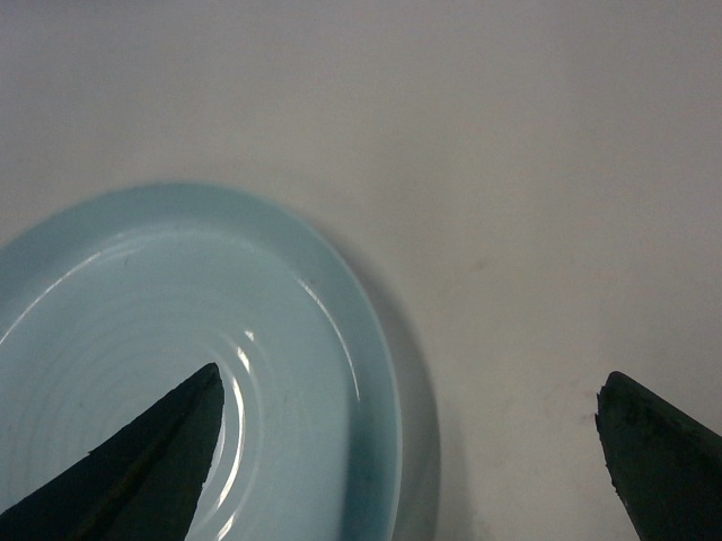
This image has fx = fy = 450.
What's the distance to point (230, 123) from the camera position (mm)? Roughly is fine. Answer in JSON.
Answer: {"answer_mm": 205}
What's the distance to point (455, 276) from the camera position (mm)? Roughly is fine. Answer in JSON.
Answer: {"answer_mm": 164}
Can you estimate how far point (522, 234) is from point (524, 52) (mm)? Roughly is fine. Answer in JSON.
Answer: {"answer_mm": 89}
Distance of point (367, 267) from the lens (mm)? Roughly is fine. Answer in JSON.
Answer: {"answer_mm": 168}
Calculate the distance from point (529, 445) to point (455, 276). Answer in mm. Roughly is fine. Answer in JSON.
Answer: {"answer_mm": 61}
Can you tell if point (529, 445) is closer to the camera than point (524, 52)? Answer in JSON.
Answer: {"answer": true}
